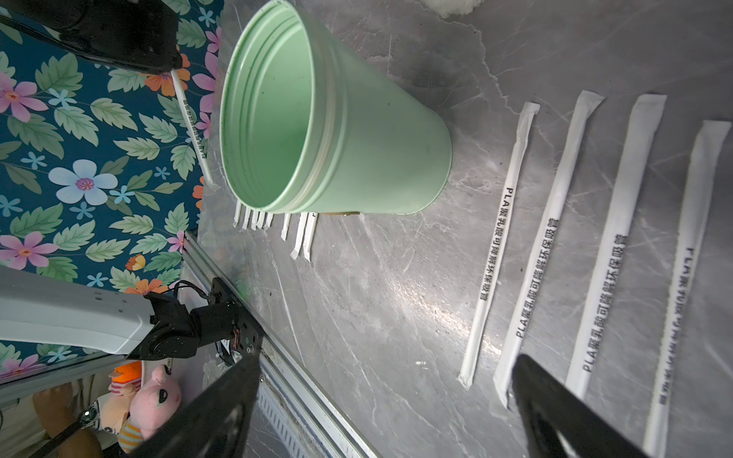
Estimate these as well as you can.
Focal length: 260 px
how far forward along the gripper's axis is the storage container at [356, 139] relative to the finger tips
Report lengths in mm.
Along the tool axis, the storage container at [356, 139] sits beyond the tool tip by 82 mm.
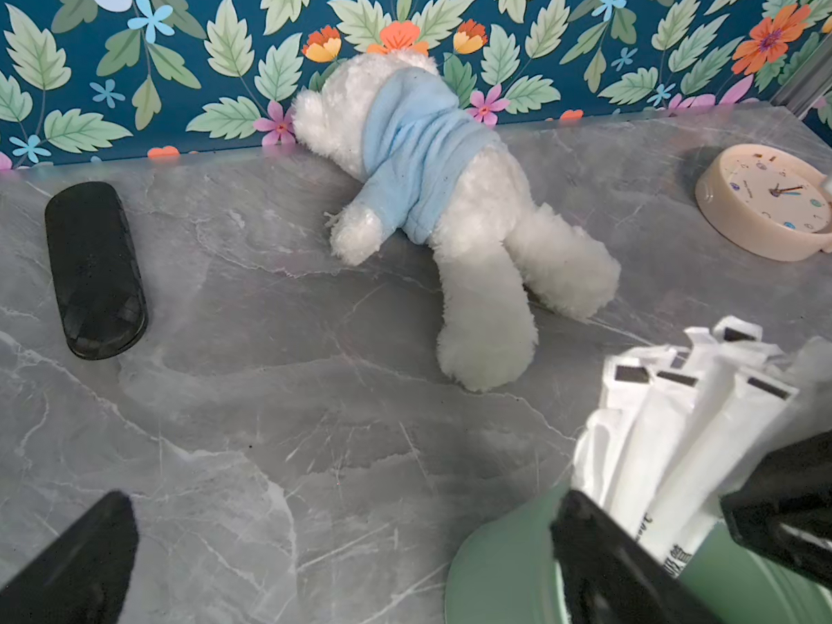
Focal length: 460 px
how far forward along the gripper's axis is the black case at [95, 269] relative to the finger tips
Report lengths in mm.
Along the tool axis, the black case at [95, 269] sits beyond the tool tip by 258 mm.
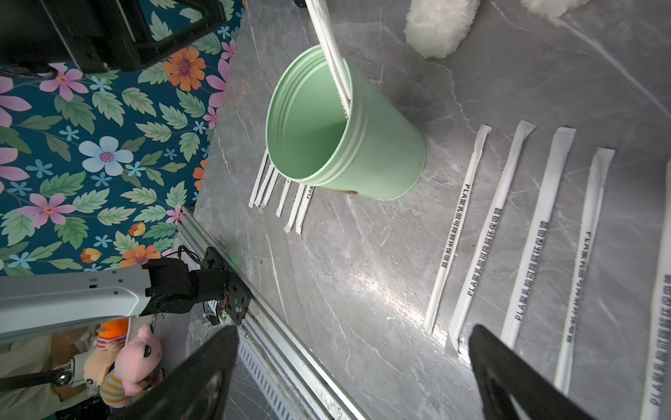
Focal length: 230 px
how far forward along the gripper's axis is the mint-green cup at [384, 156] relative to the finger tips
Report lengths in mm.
Along the tool axis, the mint-green cup at [384, 156] sits beyond the tool tip by 150 mm.
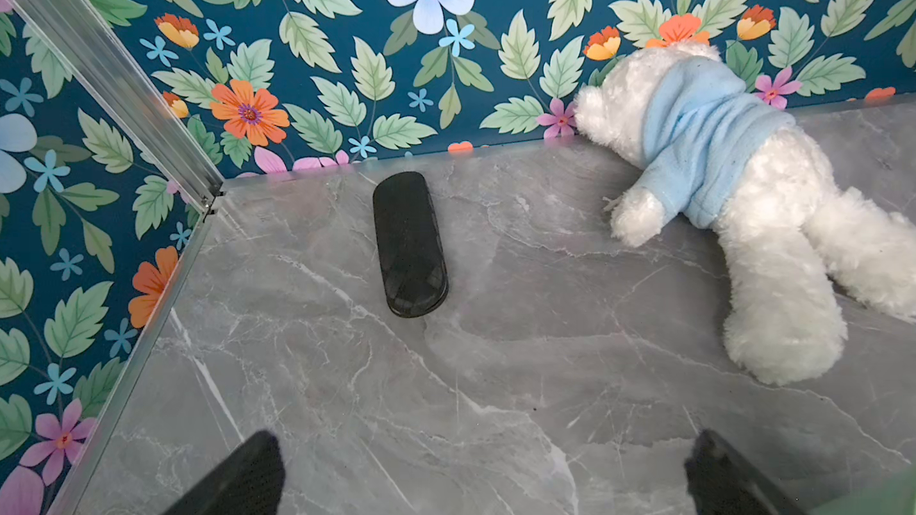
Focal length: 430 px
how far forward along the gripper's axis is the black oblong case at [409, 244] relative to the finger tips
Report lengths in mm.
Along the tool axis, the black oblong case at [409, 244] sits beyond the tool tip by 285 mm.
